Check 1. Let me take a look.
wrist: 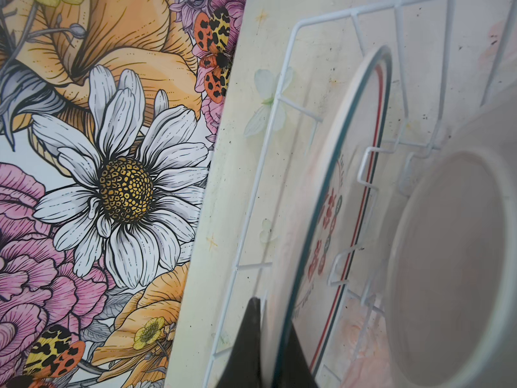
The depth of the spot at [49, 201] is 29.9 centimetres.
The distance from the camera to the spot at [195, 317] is 42.4 centimetres.
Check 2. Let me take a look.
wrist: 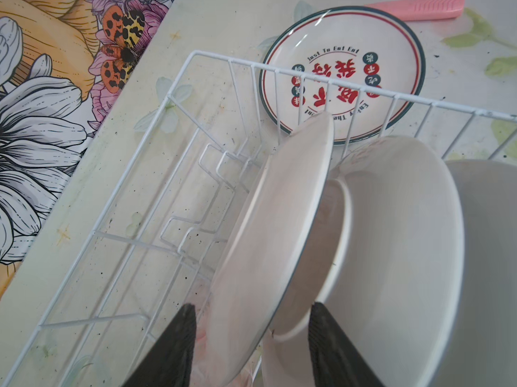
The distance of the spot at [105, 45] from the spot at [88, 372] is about 47.1 centimetres.
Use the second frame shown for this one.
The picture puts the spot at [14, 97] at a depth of 32.2 centimetres.
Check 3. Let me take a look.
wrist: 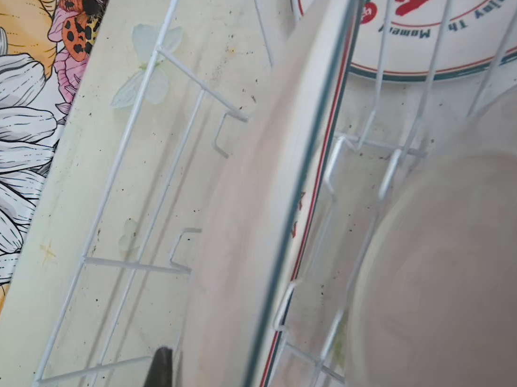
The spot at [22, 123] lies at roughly 35.3 centimetres from the camera.
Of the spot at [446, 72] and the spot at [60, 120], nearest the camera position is the spot at [446, 72].
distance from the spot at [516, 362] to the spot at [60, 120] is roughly 47.9 centimetres
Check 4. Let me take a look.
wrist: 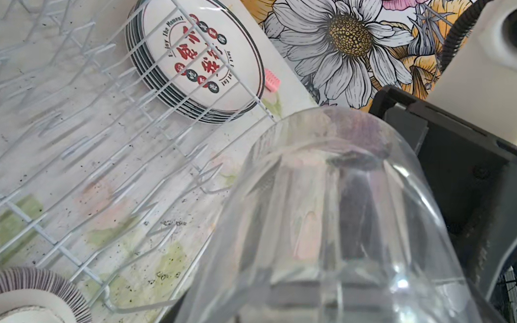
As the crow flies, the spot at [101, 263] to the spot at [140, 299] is 5.0 centimetres.
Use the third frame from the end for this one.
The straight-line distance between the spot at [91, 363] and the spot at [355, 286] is 35.7 centimetres.
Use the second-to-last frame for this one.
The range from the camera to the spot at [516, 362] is 10.4 centimetres.
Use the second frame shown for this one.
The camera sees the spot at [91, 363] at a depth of 30.4 centimetres.
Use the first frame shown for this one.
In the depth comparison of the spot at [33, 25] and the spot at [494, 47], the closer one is the spot at [494, 47].
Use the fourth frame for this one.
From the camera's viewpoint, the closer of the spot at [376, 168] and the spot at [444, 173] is the spot at [376, 168].
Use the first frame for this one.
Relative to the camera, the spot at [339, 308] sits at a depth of 24.3 centimetres.
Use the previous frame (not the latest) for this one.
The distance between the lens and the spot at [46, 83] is 37.1 centimetres.
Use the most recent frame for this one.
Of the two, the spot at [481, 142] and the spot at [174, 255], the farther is the spot at [174, 255].
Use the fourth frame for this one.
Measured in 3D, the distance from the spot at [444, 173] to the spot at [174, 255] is 32.7 centimetres.
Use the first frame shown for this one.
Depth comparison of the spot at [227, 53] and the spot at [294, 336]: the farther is the spot at [227, 53].
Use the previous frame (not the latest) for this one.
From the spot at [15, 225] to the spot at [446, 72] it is 48.8 centimetres.
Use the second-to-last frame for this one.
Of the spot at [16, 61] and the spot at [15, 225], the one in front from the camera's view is the spot at [16, 61].
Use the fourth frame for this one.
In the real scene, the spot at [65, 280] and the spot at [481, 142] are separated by 29.8 centimetres, point to point.
